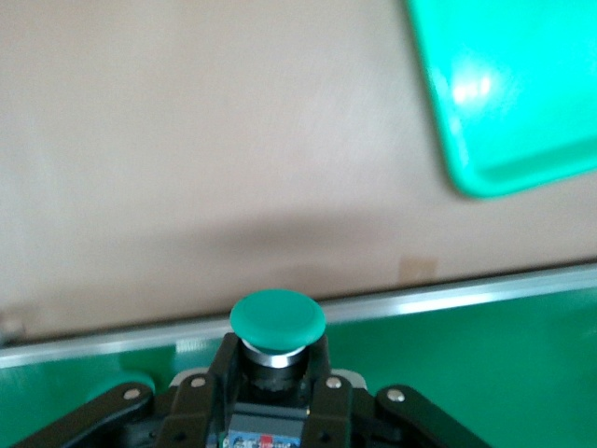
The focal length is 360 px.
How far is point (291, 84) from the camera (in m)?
0.275
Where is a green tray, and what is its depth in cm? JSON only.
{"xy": [510, 65], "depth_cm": 26.0}
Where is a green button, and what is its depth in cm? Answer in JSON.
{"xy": [274, 319], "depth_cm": 14.3}
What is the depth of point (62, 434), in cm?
9.3
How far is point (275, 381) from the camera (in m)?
0.138
